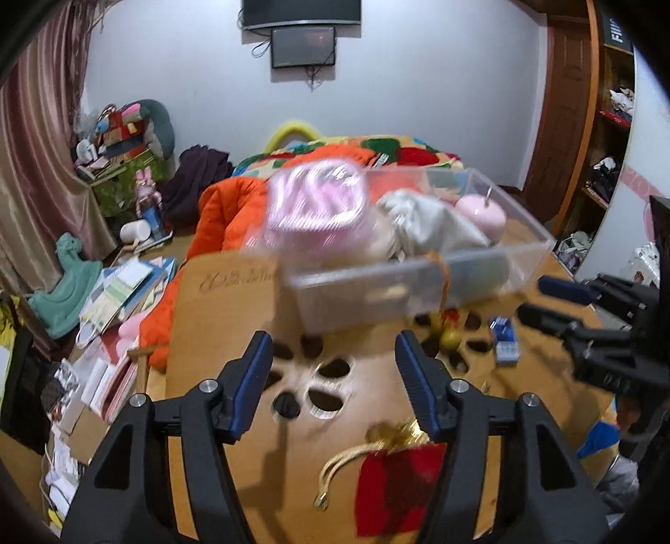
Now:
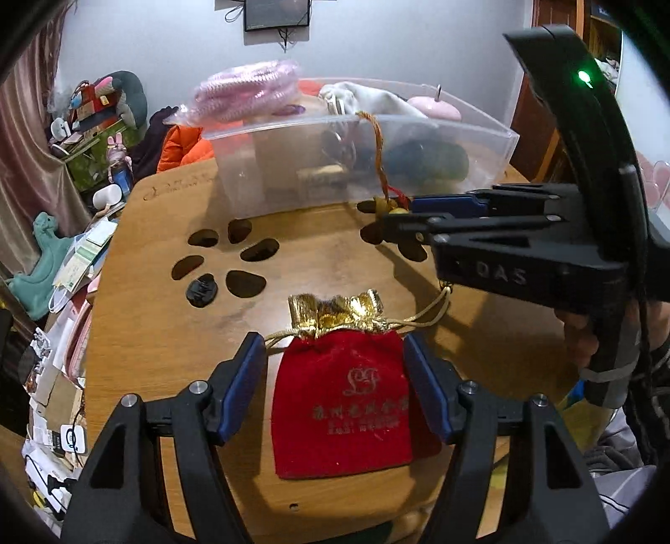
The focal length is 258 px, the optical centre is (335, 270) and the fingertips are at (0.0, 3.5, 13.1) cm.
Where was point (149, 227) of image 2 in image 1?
[212, 325]
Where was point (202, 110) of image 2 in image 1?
[280, 246]
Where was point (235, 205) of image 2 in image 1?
[310, 324]
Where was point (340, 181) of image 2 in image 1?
[402, 300]
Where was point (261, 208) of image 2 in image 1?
[332, 326]
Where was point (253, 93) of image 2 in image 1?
[333, 236]
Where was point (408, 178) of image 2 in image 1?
[458, 290]
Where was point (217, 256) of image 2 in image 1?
[295, 370]
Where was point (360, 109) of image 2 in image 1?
[422, 233]
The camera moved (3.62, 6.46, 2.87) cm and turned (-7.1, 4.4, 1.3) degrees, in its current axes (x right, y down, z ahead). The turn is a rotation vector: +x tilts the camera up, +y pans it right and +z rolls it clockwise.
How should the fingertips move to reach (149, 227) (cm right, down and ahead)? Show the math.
In image 1: (212, 325)
Lens distortion: too large to triangulate
Depth by eye ≈ 17.7 cm
Right of the camera ≈ -16.0 cm
Down from the camera ≈ -3.7 cm
From the fingertips = (right, down, depth) - fingertips = (-16.0, -3.7, 17.7) - (0.0, 3.5, 13.1) = (-16.0, -7.2, 4.6) cm
Between the fingers? no
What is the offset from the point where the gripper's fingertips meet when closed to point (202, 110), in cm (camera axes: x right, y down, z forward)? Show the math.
In image 1: (280, 246)
Lens distortion: too large to triangulate
Depth by eye ≈ 11.7 cm
Right of the camera ≈ -8.0 cm
Down from the camera ≈ -9.6 cm
From the fingertips = (right, down, depth) - fingertips = (-8.0, -9.6, 11.7) - (0.0, 3.5, 13.1) = (-8.0, -13.1, -1.4) cm
Between the fingers? no
